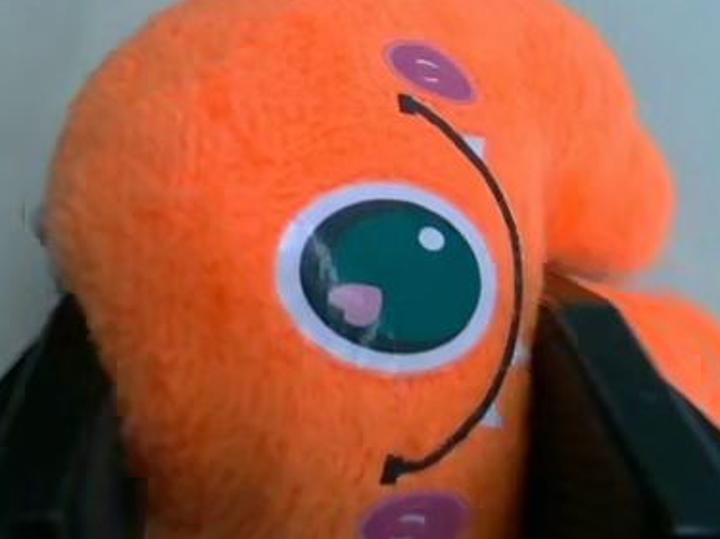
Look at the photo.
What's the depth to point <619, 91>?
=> 112 millimetres
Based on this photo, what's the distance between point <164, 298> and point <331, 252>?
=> 16 millimetres
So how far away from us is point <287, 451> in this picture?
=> 69 millimetres
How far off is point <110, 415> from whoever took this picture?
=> 66 millimetres
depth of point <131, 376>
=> 68 millimetres
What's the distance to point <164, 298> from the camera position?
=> 68 millimetres
